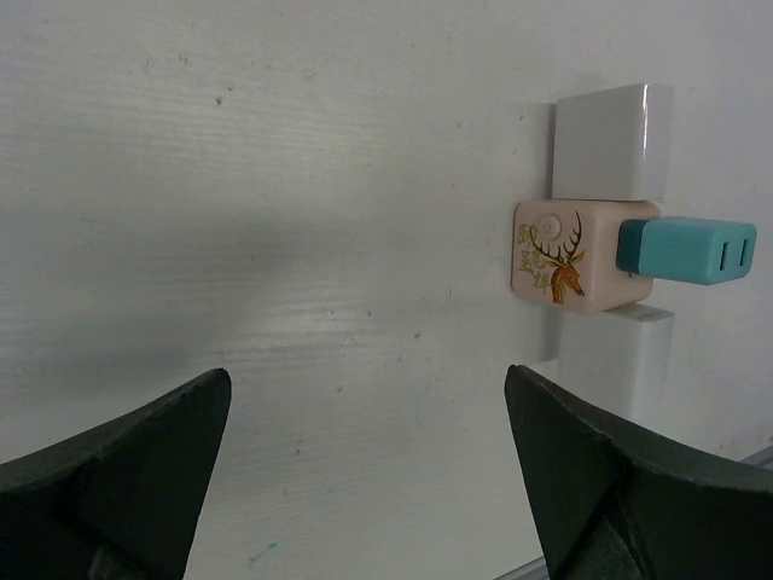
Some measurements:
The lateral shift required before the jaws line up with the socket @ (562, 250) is 0.10 m to the right.
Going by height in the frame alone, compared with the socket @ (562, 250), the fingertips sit lower.
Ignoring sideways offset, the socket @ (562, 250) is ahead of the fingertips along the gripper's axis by 0.10 m.
